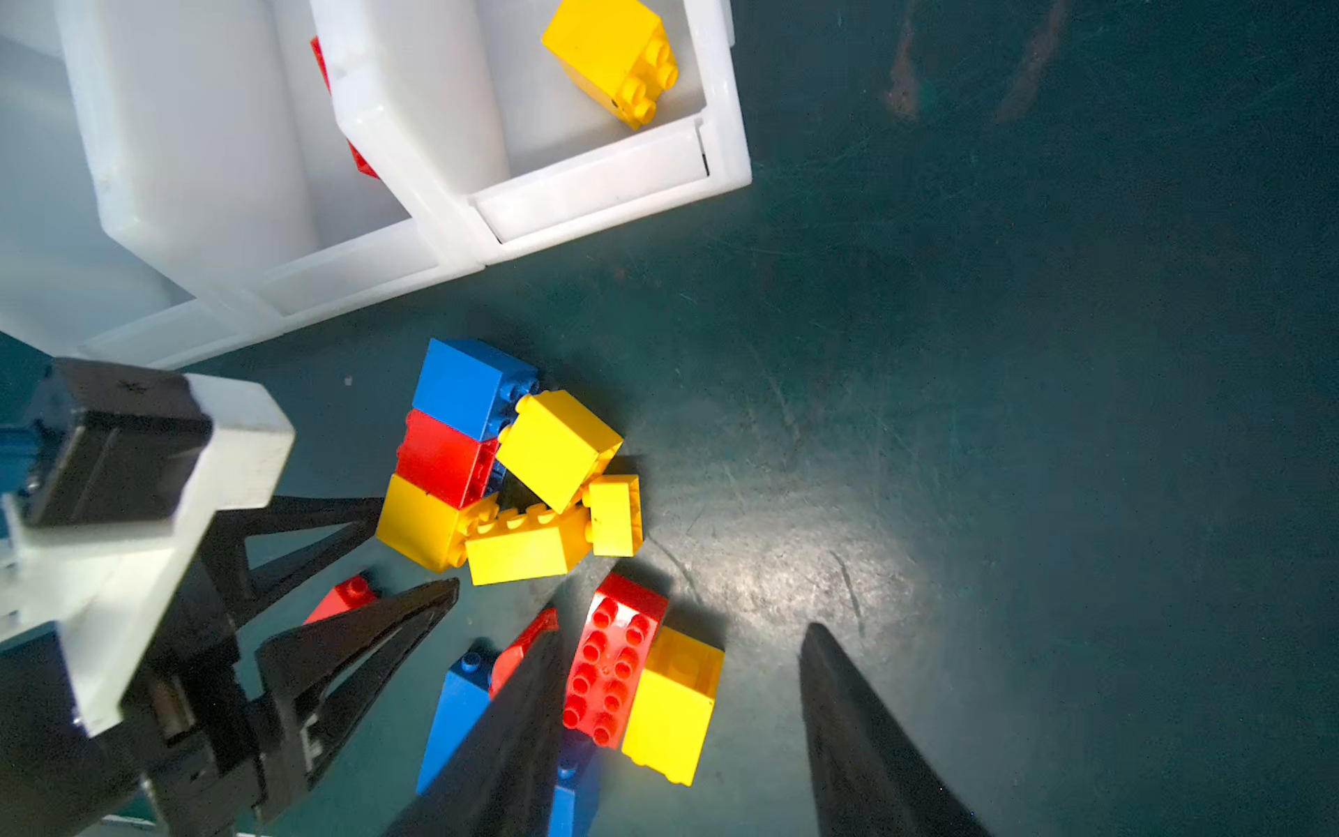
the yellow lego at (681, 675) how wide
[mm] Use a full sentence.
The real width of the yellow lego at (681, 675) is roughly 33 mm.
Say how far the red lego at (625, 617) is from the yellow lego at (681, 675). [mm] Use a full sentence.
Taking depth into account, the red lego at (625, 617) and the yellow lego at (681, 675) are 33 mm apart.
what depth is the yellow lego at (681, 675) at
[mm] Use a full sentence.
The estimated depth of the yellow lego at (681, 675) from the camera is 203 mm.
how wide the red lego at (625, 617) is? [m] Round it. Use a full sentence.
For the red lego at (625, 617), the width is 0.03 m.
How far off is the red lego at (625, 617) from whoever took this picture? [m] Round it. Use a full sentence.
The distance from the camera to the red lego at (625, 617) is 0.21 m.
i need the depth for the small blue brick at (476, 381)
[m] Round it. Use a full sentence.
Measured from the camera, the small blue brick at (476, 381) is 0.21 m away.
